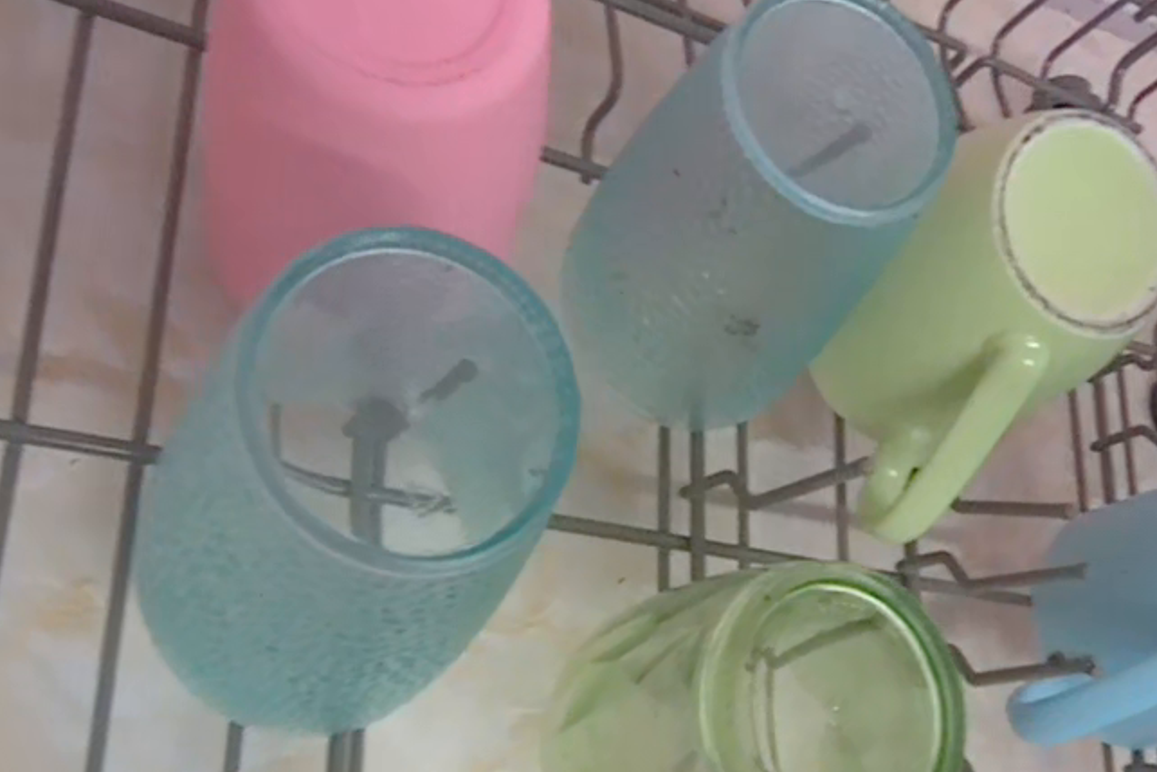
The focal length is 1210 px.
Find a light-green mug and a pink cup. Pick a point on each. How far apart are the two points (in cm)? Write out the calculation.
Light-green mug: at (1002, 289), depth: about 31.1 cm
Pink cup: at (372, 67), depth: about 22.3 cm
Gap in the image plane: about 14.1 cm
Depth gap = 31.1 - 22.3 = 8.8 cm
Distance = sqrt(gap in the image plane^2 + depth gap^2) = sqrt(14.1^2 + 8.8^2) = 16.6 cm
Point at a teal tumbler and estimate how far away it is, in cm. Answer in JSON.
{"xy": [756, 233], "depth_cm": 27.4}
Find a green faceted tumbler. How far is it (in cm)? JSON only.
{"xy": [736, 742], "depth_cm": 24.9}
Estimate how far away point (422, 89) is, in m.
0.226
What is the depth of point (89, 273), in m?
0.322
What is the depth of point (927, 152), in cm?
27.9
